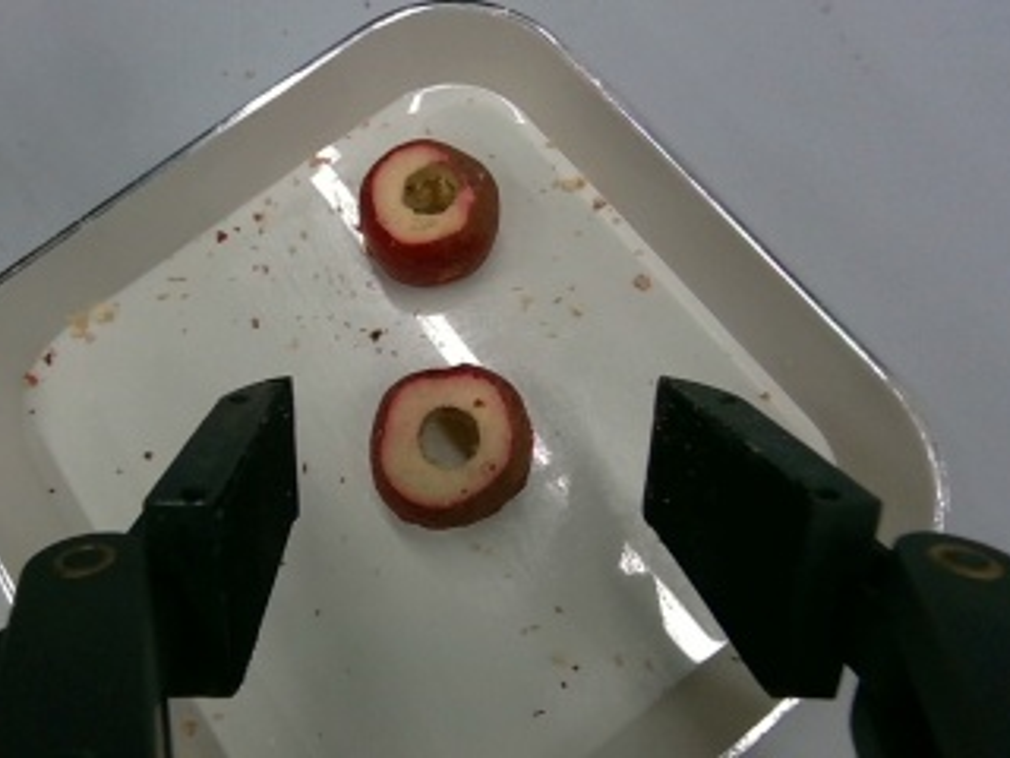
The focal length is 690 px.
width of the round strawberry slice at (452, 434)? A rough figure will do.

0.03 meters

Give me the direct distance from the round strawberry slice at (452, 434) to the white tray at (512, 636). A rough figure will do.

0.04 meters

